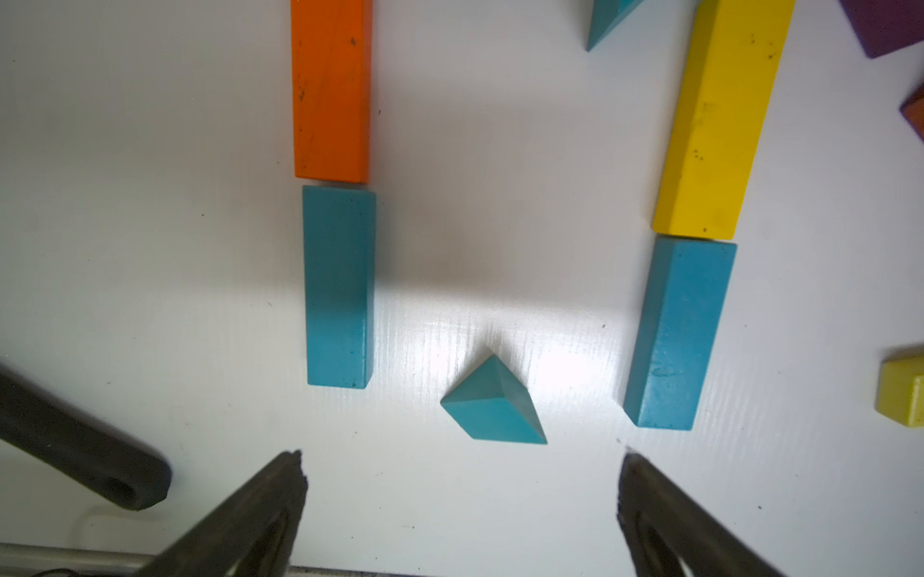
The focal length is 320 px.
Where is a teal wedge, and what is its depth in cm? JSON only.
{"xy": [492, 405], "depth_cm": 14.2}
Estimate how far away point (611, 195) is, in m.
0.153
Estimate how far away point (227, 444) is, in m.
0.184
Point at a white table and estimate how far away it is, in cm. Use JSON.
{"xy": [150, 251], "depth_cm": 16.1}
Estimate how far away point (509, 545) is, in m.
0.198
